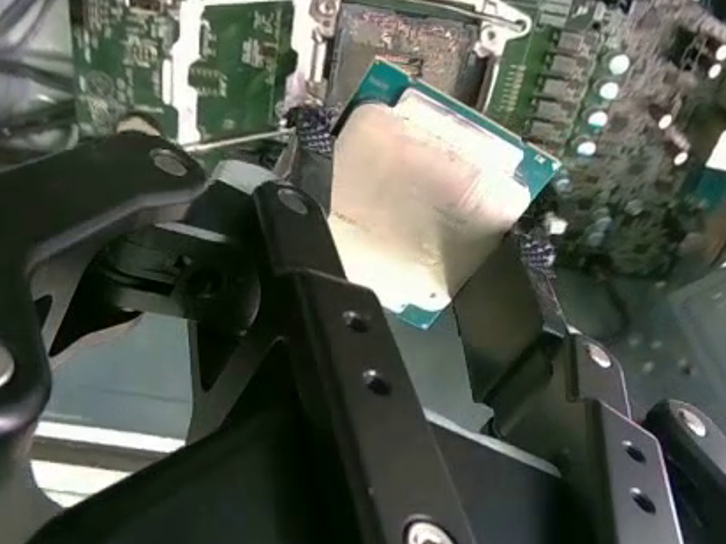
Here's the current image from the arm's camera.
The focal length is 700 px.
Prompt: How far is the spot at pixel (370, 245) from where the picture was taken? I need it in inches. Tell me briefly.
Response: The distance from the camera to the spot at pixel (370, 245) is 6.0 inches.

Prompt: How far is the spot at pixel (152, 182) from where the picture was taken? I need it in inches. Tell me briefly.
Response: The distance from the camera to the spot at pixel (152, 182) is 3.8 inches.

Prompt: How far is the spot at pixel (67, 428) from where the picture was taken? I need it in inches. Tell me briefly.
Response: The distance from the camera to the spot at pixel (67, 428) is 8.9 inches.

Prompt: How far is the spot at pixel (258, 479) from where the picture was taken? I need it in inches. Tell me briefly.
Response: The distance from the camera to the spot at pixel (258, 479) is 2.7 inches.

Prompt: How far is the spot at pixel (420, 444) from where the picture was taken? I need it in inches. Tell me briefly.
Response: The distance from the camera to the spot at pixel (420, 444) is 2.9 inches.

